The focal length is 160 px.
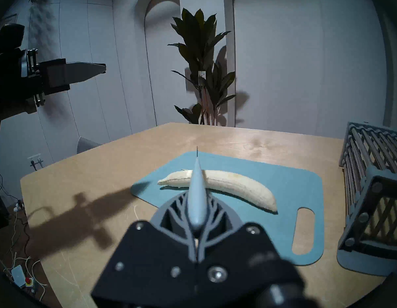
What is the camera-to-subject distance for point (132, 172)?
31.9 cm

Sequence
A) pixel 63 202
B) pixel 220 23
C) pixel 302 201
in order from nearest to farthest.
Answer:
pixel 302 201, pixel 63 202, pixel 220 23

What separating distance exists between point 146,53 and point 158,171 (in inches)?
93.67

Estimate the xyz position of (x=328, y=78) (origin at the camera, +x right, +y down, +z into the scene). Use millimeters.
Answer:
(1043, -595, 1099)

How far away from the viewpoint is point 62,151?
177.6 cm

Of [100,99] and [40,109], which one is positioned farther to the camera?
[100,99]

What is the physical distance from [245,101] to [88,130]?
203.6 cm

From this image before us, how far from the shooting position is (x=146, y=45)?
205.4 cm

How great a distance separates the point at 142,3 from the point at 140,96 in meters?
1.27

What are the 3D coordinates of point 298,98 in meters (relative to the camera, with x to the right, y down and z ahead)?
(0.882, -0.494, 1.329)

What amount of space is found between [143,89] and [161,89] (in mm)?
259

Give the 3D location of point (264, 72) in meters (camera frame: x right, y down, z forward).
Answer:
(0.623, -0.755, 1.413)

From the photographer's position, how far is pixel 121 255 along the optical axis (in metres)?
0.06

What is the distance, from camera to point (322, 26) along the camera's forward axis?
0.98 m

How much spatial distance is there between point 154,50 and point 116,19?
0.83 metres

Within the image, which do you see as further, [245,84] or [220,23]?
[245,84]

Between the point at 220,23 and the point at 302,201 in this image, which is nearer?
the point at 302,201

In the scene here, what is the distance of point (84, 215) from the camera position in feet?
0.69

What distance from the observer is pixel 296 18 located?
3.544ft

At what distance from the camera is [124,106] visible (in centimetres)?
245.4

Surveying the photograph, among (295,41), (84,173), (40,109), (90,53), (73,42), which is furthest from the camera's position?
(90,53)

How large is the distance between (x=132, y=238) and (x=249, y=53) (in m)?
1.76

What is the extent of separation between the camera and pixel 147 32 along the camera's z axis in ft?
6.48
